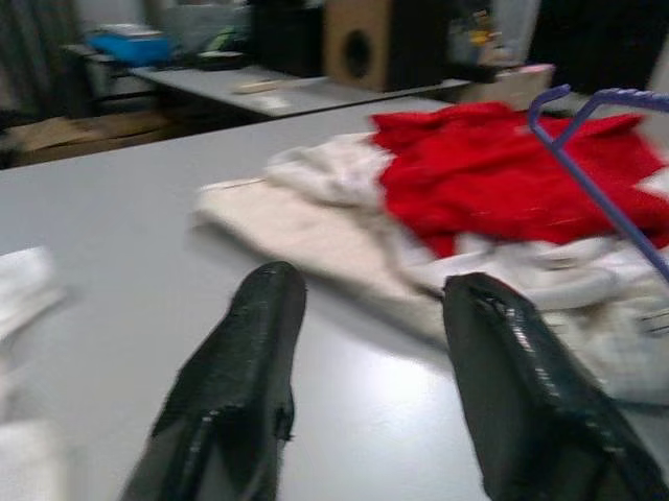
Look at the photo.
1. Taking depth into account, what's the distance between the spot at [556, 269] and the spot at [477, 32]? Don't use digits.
One hundred twenty-two centimetres.
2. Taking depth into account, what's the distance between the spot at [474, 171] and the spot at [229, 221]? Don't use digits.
Twenty-two centimetres.
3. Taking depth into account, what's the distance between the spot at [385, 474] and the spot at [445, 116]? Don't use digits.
Forty centimetres.
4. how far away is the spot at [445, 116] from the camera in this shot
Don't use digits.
Forty-nine centimetres.
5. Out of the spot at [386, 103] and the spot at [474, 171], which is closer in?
The spot at [474, 171].
